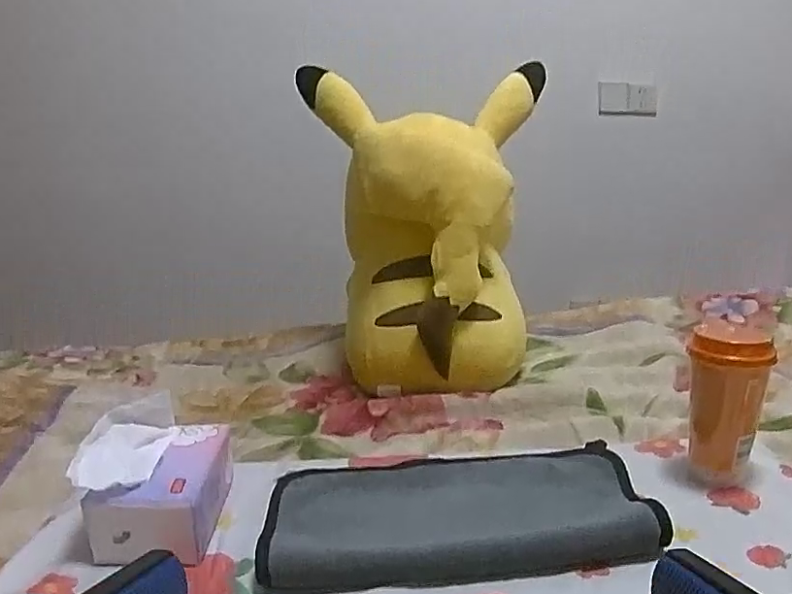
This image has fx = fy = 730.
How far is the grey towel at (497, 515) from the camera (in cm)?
54.2
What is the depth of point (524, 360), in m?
1.035
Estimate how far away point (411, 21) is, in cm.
169.2
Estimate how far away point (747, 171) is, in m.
1.888
